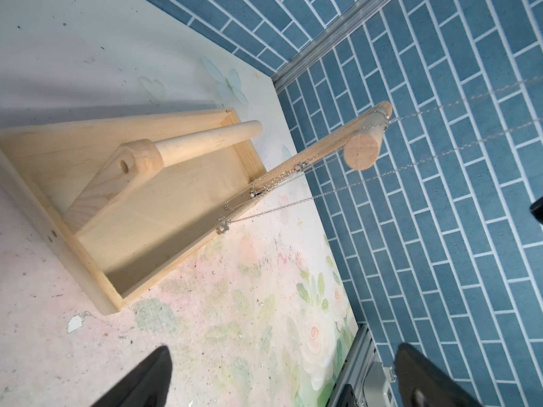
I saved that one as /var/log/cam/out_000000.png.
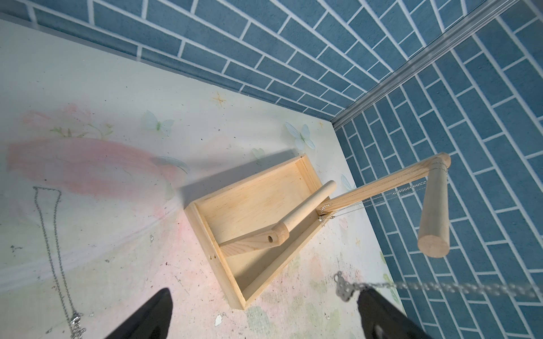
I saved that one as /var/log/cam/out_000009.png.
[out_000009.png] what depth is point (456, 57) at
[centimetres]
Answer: 48.8
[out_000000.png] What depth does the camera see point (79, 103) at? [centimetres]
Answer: 25.9
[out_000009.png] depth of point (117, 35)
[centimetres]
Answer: 29.6
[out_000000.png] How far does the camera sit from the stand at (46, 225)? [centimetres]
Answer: 18.5
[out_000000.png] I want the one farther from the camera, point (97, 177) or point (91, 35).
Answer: point (91, 35)
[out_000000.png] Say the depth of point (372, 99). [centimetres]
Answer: 57.7
